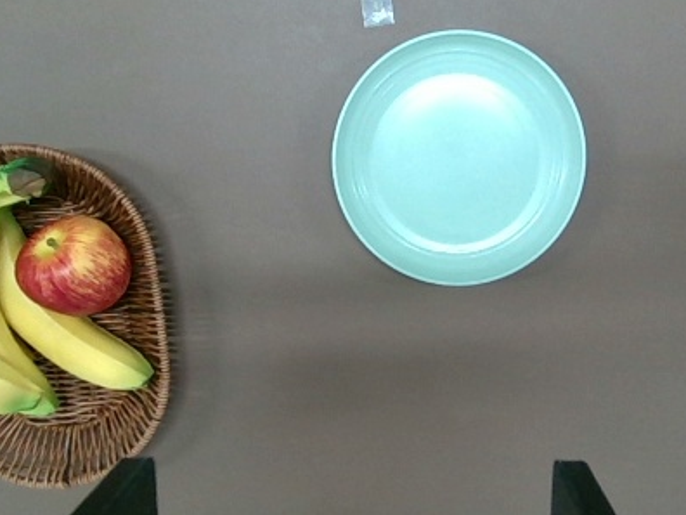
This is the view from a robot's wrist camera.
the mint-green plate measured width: 19.9 cm
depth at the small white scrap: 52.9 cm
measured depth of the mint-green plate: 54.1 cm
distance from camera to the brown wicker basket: 55.3 cm
